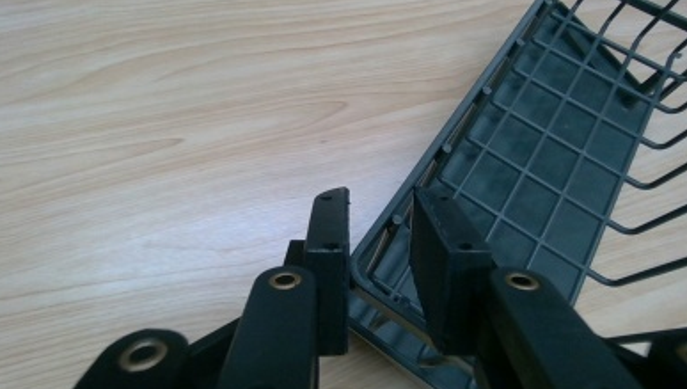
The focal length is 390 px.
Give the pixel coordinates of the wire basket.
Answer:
[544, 153]

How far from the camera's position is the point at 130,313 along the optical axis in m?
0.174

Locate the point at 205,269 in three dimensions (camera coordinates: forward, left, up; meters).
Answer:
(0.186, 0.067, -0.036)

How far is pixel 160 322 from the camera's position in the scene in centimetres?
17.4

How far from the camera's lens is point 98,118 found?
21.7cm

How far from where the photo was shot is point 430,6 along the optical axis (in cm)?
28.2

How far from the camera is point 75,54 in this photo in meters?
0.235

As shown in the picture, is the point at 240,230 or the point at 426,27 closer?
the point at 240,230

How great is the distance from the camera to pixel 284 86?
0.238 metres

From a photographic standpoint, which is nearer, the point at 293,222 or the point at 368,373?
the point at 368,373

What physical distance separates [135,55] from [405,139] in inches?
6.85

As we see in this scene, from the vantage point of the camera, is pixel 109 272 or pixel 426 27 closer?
pixel 109 272

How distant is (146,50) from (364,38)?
140 millimetres

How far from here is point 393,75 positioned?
0.821ft

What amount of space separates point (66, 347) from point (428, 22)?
0.284m

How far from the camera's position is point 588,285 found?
0.200 m

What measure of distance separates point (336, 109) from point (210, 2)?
121 millimetres

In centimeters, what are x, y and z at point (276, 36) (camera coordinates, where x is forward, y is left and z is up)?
(25.6, 4.5, 10.5)
